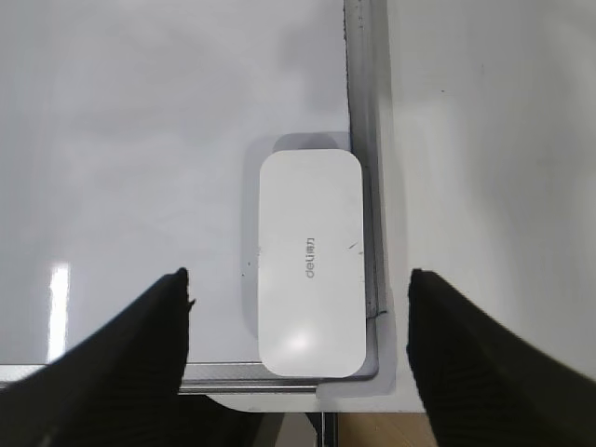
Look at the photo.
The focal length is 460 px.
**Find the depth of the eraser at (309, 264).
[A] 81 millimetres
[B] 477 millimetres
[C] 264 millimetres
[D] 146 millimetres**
[C] 264 millimetres

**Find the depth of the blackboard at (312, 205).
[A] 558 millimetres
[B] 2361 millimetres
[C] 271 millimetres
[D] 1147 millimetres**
[C] 271 millimetres

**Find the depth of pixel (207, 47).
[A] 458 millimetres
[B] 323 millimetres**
[B] 323 millimetres

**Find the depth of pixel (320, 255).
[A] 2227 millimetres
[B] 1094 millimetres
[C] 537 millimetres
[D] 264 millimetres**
[D] 264 millimetres

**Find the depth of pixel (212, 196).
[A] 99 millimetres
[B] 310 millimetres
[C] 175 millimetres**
[B] 310 millimetres

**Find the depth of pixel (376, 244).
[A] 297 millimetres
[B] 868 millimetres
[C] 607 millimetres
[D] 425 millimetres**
[A] 297 millimetres

